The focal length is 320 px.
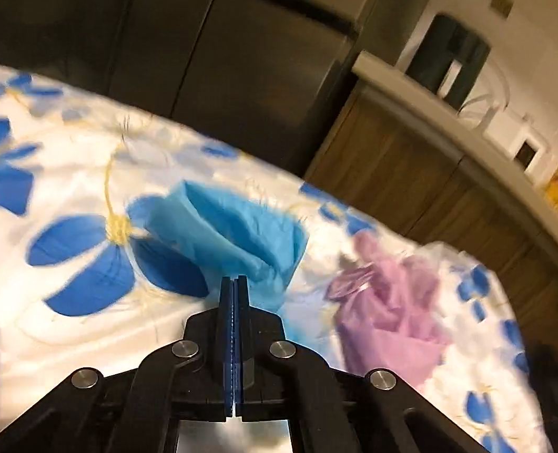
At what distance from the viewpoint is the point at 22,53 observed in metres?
0.628

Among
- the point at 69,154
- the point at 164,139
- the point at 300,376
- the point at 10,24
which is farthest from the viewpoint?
the point at 10,24

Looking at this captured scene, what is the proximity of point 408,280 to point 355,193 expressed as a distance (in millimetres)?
652

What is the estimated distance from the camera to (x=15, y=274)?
0.360ft

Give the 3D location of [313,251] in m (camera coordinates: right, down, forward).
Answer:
(0.026, 0.019, 0.241)

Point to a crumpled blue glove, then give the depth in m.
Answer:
(234, 235), 0.144 m

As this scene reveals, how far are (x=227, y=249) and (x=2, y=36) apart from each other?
39.32 inches

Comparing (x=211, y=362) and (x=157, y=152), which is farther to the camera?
(x=157, y=152)

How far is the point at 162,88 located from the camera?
0.822 metres

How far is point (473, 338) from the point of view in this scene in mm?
298

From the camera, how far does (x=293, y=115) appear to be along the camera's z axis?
0.687 meters

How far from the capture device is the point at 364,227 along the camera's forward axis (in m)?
0.334

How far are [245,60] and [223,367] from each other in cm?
74.1

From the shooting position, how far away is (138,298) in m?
0.142

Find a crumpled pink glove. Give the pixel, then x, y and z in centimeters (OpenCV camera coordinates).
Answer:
(389, 310), at (6.7, 5.0, 18.1)

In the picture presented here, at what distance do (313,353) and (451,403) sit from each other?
0.187 metres

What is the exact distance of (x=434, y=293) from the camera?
0.616ft

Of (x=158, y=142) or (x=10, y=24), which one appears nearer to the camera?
(x=158, y=142)

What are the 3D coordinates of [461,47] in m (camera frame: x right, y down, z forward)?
(0.616, -0.557, 0.794)
